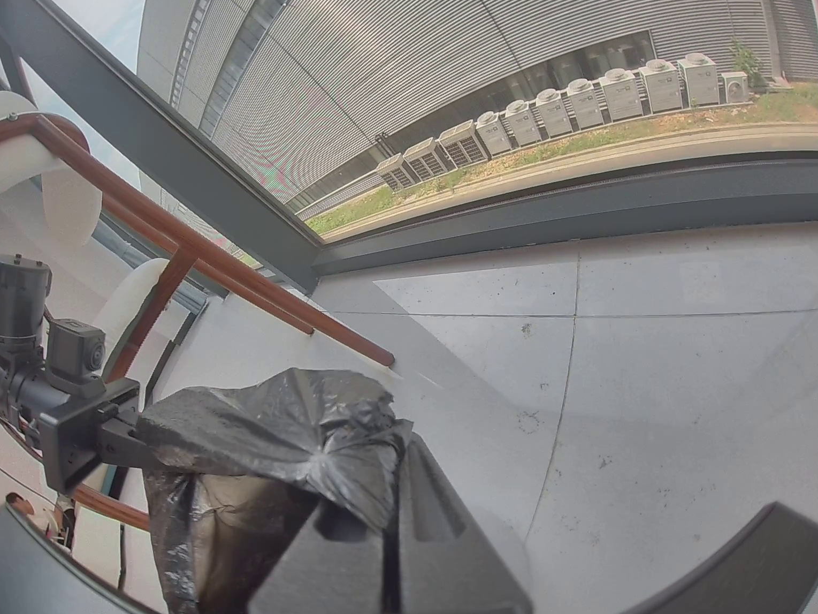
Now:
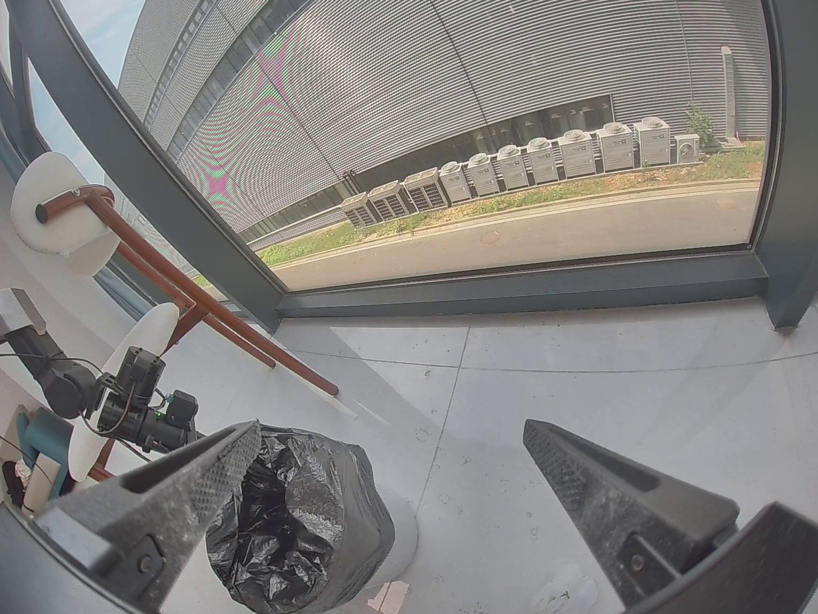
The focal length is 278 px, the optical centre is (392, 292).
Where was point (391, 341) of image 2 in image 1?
[464, 288]
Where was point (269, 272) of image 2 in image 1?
[300, 223]
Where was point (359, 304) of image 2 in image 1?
[414, 243]
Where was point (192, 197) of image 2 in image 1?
[198, 143]
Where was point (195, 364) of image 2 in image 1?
[231, 339]
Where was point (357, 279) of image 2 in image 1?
[408, 214]
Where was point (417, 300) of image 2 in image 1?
[497, 226]
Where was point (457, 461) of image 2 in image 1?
[590, 464]
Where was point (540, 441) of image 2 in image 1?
on the gripper
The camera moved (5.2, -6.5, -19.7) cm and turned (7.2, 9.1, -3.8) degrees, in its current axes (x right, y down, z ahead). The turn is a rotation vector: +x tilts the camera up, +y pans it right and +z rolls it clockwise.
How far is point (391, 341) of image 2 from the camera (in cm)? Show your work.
Match in image 1: (464, 288)
Lens distortion: small
With the camera's turn undone = (464, 288) rotated by (-7.2, -9.1, 3.8) degrees = (418, 326)
Disparity in x = 418 - 391 = 27 px
Pixels from centre = 418 - 392 = 26 px
Depth = (focal length * move right - pixels from centre * move ahead) / disparity = (278 * 5.2 - 26 * (-19.7)) / 27 = (1445.6 - (-512.2)) / 27 = 1957.8 / 27 = 72.5 cm
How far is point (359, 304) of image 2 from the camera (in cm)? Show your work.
Match in image 1: (414, 243)
Lens distortion: small
With the camera's turn undone = (414, 243) rotated by (-7.2, -9.1, 3.8) degrees = (372, 279)
Disparity in y = 279 - 304 = -25 px
Pixels from centre = 279 - 292 = -13 px
Depth = (focal length * move down - pixels from centre * move ahead) / disparity = (278 * (-6.5) - (-13) * (-19.7)) / (-25) = (-1807 - 256.1) / (-25) = -2063.1 / (-25) = 82.5 cm
